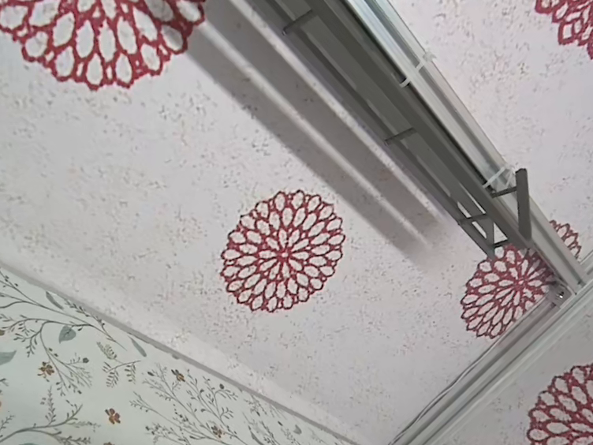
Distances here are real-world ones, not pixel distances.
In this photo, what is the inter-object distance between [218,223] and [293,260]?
0.406 ft

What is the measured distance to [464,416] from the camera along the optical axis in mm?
929

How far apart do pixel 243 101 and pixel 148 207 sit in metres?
0.151

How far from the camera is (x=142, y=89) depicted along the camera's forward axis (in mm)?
531

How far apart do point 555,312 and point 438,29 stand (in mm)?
513

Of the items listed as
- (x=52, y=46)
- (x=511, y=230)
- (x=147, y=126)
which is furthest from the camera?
(x=511, y=230)

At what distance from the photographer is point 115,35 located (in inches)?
19.60

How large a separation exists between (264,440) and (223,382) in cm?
8.7

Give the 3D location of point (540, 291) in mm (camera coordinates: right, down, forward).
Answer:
(393, 112, 926)

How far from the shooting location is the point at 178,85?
0.544 meters

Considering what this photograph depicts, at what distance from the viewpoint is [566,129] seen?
778 millimetres

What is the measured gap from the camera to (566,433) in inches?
32.73

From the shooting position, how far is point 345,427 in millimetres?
891

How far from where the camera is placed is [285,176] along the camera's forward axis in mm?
646

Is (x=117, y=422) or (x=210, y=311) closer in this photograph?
(x=117, y=422)

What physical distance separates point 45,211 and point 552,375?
2.598ft

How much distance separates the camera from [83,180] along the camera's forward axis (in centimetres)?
54.1

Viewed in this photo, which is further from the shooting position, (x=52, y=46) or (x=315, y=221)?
(x=315, y=221)

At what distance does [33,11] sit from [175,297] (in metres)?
0.335

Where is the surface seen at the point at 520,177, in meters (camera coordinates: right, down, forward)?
(0.278, -0.049, 0.724)

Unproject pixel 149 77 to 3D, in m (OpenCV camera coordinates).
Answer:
(-0.151, -0.134, 0.529)

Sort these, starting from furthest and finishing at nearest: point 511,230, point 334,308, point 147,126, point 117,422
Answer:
point 334,308 → point 511,230 → point 147,126 → point 117,422

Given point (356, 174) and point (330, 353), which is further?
point (330, 353)
